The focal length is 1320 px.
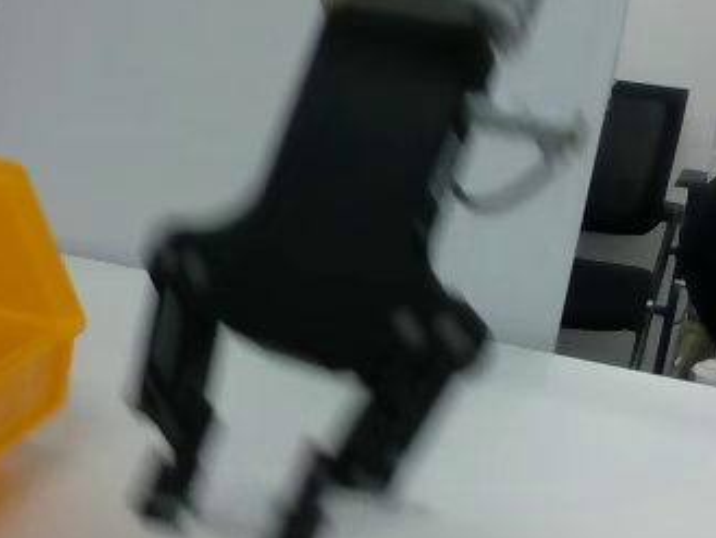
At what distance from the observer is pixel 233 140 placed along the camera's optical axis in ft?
2.80

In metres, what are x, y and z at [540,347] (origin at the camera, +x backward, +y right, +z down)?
(-0.841, 0.112, 0.049)

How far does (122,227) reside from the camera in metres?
0.88

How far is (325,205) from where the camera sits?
347 mm

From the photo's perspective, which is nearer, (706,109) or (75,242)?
(75,242)

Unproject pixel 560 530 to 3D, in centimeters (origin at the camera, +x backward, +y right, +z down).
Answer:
(-56.9, 8.4, 11.0)

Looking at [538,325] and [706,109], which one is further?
[706,109]

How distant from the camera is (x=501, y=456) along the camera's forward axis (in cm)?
64.2

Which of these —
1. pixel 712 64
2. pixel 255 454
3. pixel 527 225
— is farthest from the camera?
pixel 712 64

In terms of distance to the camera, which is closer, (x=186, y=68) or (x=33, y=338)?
(x=33, y=338)

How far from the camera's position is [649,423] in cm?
72.5

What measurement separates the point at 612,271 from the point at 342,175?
242.1 cm

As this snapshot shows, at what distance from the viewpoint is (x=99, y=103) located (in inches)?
34.05

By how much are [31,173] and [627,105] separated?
6.864 ft

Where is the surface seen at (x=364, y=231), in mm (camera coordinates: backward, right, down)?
(-344, 2, -10)

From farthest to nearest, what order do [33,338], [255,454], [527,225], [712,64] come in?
[712,64]
[527,225]
[255,454]
[33,338]

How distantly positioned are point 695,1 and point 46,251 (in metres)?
2.47

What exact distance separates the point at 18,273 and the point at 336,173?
8.73 inches

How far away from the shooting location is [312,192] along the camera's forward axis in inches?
13.73

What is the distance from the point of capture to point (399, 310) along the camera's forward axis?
33.9 cm

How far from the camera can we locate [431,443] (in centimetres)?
64.3

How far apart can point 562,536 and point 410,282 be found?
25.5cm

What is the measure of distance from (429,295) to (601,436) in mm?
375
